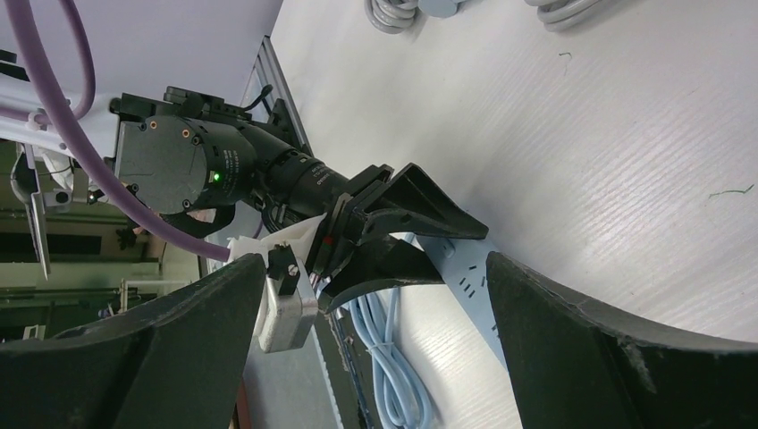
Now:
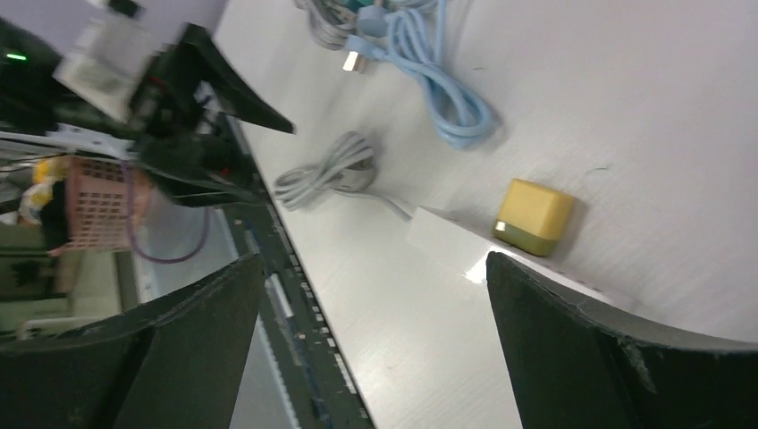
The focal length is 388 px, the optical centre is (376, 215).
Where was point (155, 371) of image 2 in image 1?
on the gripper
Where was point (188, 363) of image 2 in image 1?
on the gripper
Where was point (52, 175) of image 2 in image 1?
hidden
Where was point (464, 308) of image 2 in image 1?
hidden
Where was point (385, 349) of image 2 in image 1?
[436, 372]
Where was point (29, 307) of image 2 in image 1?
[128, 268]
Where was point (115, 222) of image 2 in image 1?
hidden
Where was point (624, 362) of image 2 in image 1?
on the gripper
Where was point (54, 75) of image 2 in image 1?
moved
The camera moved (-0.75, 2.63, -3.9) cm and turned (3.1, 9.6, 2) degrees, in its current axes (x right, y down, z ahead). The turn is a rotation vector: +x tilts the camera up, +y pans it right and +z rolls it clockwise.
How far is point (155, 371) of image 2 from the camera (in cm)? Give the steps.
In image 1: it moves with the camera, so can't triangulate
Depth by eye: about 7.7 cm
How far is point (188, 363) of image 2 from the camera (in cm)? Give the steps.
In image 1: it moves with the camera, so can't triangulate
Depth by eye: about 9.1 cm
